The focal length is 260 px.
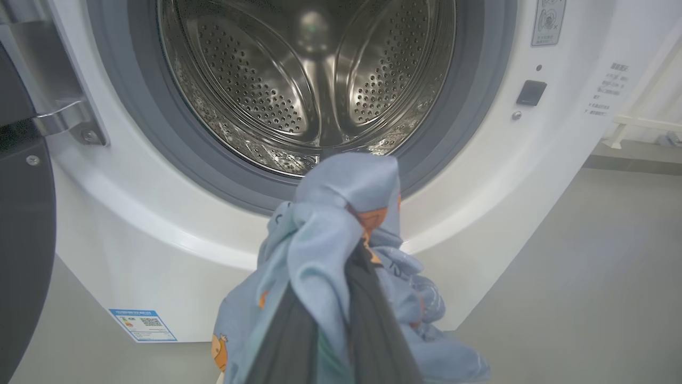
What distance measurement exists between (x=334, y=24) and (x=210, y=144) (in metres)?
0.318

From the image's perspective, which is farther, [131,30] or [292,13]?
[292,13]

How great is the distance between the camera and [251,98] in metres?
0.523

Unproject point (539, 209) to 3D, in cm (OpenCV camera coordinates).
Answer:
(24.4, 2.8, 31.1)

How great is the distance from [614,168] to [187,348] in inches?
69.60

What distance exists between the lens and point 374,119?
22.67 inches

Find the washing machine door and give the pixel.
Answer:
[21,240]

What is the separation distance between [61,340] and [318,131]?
604 mm

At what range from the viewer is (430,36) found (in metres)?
0.456

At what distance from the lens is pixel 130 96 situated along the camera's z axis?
0.205 meters

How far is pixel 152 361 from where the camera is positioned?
422mm

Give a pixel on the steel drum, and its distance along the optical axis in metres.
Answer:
(314, 79), 0.502 metres

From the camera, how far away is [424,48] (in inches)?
18.69

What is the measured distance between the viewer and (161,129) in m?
0.226

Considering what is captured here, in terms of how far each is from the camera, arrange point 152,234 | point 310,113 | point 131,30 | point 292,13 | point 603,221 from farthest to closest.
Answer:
point 603,221
point 310,113
point 292,13
point 152,234
point 131,30

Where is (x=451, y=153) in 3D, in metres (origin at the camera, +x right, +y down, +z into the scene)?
(0.116, -0.034, 0.267)

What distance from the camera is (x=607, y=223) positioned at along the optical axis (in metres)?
0.845

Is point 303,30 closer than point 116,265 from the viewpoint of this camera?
No

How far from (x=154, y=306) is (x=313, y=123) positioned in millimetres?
419
